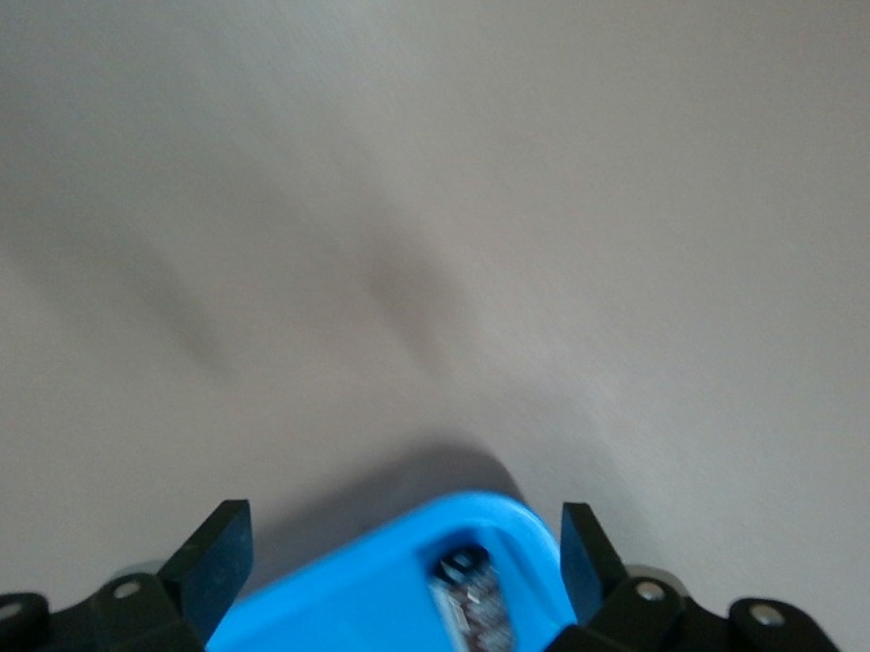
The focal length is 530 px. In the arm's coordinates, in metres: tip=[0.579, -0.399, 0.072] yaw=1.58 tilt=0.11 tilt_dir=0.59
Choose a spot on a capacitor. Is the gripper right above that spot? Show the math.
Capacitor: pixel (469, 598)
Spot straight below the gripper: (406, 439)
Offset right in the image ≈ 0.025 m
Offset up in the image ≈ -0.062 m
Image right, in the arm's axes = (cos(yaw), sin(yaw)) = (cos(1.58), sin(1.58)) = (-0.009, 1.000)
Image up, in the arm's axes = (-sin(yaw), cos(yaw)) = (-1.000, -0.009)
Move = offset right · image right + offset up · image up = 0.025 · (-0.009, 1.000) + (-0.062) · (-1.000, -0.009) = (0.062, 0.026) m
New position = tip + move = (0.579, -0.399) + (0.062, 0.026) = (0.641, -0.373) m
Length of the move = √(0.062² + 0.026²) = 0.067 m
Lined up (within 0.02 m)? 0.067 ≥ 0.02, so no
